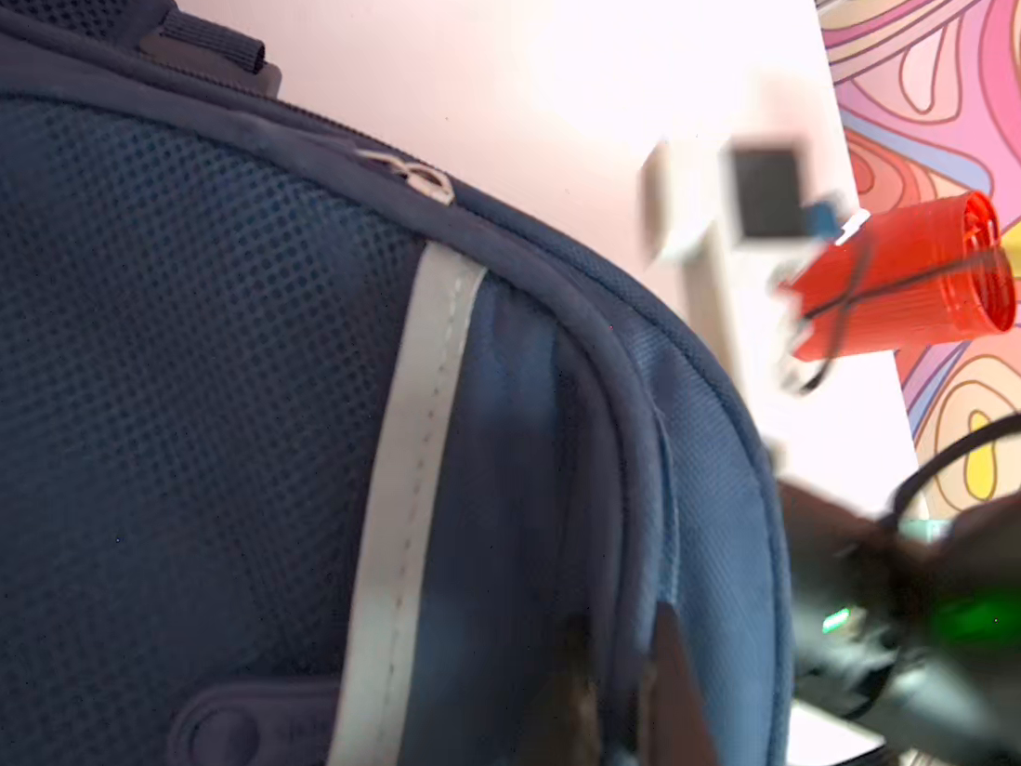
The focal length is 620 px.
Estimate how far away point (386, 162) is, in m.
0.100
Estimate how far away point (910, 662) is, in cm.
16.2
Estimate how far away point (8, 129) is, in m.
0.087
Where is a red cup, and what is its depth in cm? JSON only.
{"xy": [958, 305], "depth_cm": 42.8}
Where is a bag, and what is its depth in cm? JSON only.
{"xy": [196, 417], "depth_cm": 9.0}
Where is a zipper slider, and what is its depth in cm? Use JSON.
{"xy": [425, 178], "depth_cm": 10.1}
